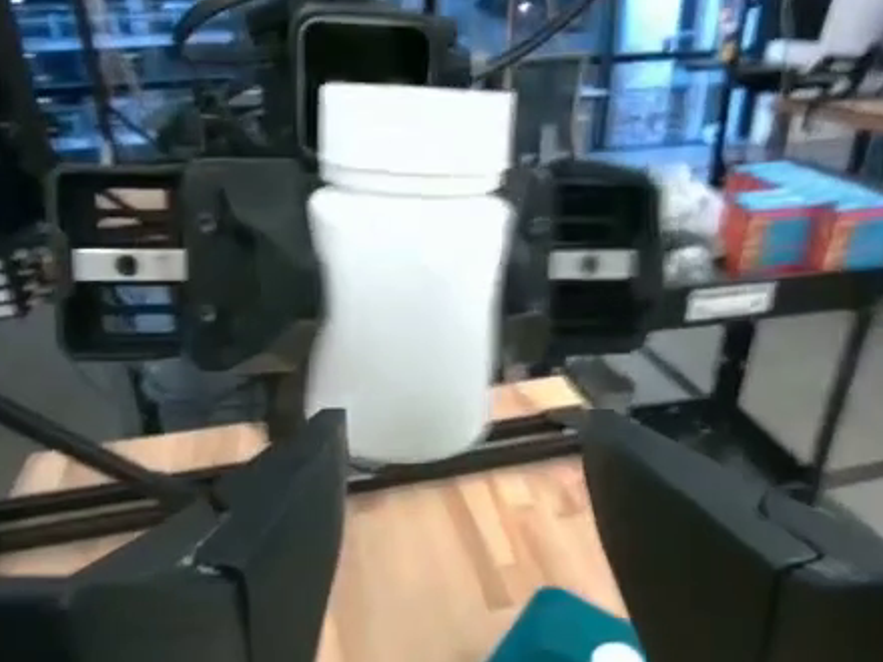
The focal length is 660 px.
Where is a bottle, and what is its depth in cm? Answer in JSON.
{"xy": [410, 219], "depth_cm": 11.1}
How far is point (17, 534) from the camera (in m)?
0.719
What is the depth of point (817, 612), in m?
0.056
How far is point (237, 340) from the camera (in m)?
0.183
